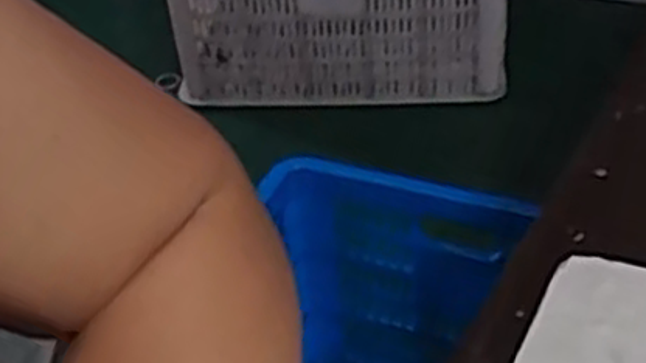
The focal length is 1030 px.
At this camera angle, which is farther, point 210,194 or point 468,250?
point 468,250

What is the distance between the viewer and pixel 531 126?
162.4 cm

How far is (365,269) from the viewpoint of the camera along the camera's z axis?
121.3 centimetres

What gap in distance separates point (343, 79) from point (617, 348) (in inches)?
51.90

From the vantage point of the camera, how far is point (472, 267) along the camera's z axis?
1.147 m

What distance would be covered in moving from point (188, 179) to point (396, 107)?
4.607 ft

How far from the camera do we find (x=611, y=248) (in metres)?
0.442

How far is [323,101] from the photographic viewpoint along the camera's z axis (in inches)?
67.36

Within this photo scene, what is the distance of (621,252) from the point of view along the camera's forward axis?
440 millimetres

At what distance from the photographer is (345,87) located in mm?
1709

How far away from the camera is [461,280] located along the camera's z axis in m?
1.162

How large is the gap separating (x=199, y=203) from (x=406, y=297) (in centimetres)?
89.8

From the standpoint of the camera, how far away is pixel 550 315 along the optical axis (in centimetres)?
41.6

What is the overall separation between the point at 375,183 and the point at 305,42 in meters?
0.564

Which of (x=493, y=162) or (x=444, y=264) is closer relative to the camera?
(x=444, y=264)

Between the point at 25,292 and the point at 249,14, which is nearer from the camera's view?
the point at 25,292

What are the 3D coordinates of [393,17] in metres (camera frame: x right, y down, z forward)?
(0.116, -0.268, 1.669)

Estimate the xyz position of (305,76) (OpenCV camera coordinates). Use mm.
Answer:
(-29, -172, 1675)

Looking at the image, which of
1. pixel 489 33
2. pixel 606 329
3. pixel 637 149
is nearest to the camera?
pixel 606 329

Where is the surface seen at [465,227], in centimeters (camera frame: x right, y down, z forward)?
(15.5, 4.9, 112.4)

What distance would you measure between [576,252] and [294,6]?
4.098 feet

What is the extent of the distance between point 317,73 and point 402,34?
0.155 meters

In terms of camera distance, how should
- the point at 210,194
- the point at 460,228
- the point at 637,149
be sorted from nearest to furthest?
the point at 210,194
the point at 637,149
the point at 460,228
